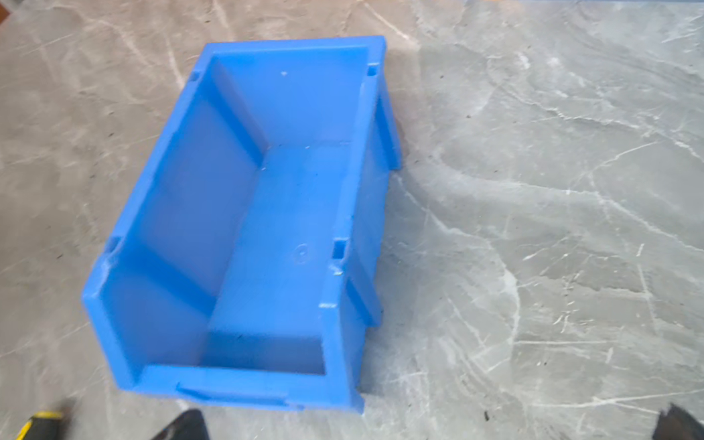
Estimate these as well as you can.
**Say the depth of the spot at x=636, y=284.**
12.2 inches

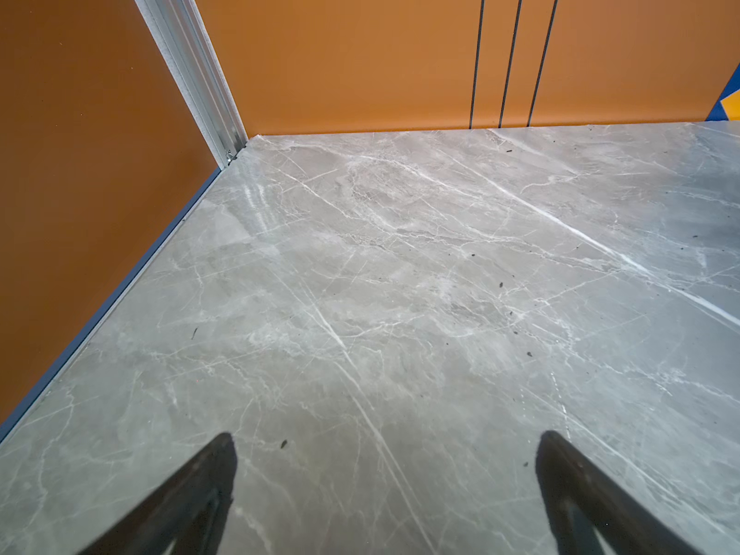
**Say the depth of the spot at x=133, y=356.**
8.9 inches

